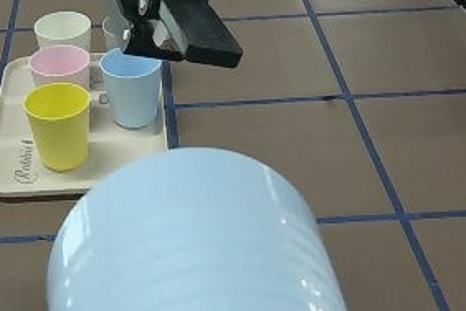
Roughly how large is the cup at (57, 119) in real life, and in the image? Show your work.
True span ≈ 10.5 cm
Edges: (57, 83), (57, 171)
Apparent span = 171 - 83 = 88 px
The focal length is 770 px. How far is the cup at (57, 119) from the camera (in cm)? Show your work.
Distance from the camera = focal length × true span / apparent span = 770 × 10.5 / 88 = 91.9 cm
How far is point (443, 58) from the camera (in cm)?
111.1
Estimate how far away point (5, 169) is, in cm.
92.5
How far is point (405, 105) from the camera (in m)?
1.020
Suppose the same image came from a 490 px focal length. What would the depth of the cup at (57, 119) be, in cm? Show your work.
Distance from the camera = focal length × true span / apparent span = 490 × 10.5 / 88 = 58.5 cm
